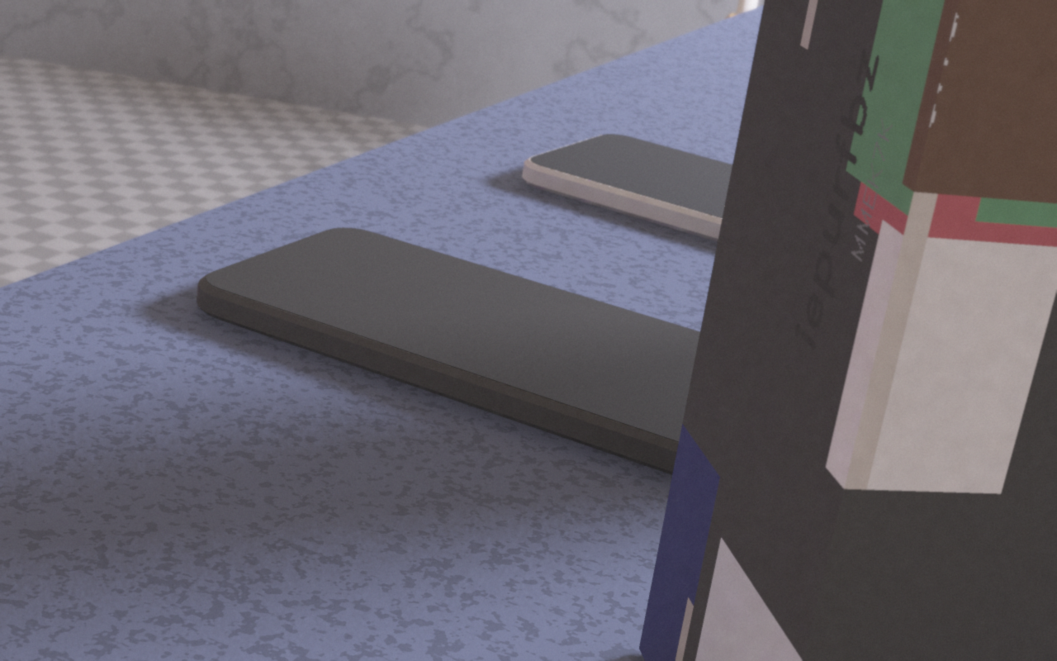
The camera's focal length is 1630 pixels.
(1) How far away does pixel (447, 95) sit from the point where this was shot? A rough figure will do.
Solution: 11 feet or so.
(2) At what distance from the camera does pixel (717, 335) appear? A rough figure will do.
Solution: The camera is 1 foot from pixel (717, 335).
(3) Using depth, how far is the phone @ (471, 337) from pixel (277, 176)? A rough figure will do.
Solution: Around 8 feet.
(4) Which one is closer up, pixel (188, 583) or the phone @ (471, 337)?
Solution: The closer one is pixel (188, 583).
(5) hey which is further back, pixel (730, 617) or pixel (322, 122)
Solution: Farther: pixel (322, 122)
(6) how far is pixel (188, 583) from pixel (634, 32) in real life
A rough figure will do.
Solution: I'd say 10 feet.
